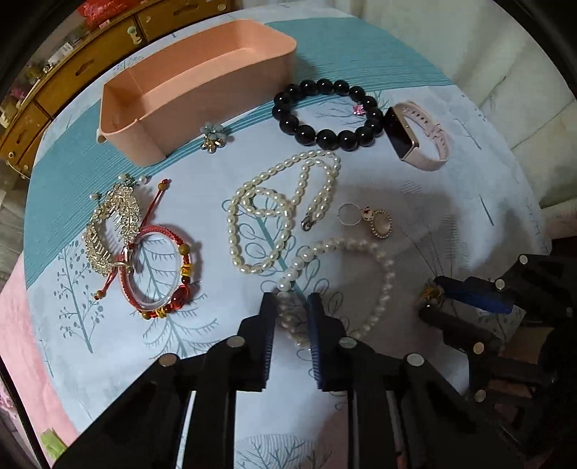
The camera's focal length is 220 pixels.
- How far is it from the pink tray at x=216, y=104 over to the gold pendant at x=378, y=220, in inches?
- I'd say 5.6 inches.
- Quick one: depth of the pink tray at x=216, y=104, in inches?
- It's roughly 5.3 inches from the lens.
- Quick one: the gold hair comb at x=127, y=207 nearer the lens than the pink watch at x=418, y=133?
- yep
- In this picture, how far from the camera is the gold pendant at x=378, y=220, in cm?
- It's 13.5 centimetres away.
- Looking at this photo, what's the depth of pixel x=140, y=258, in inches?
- It's about 5.2 inches away.
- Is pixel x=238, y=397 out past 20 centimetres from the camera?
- nope
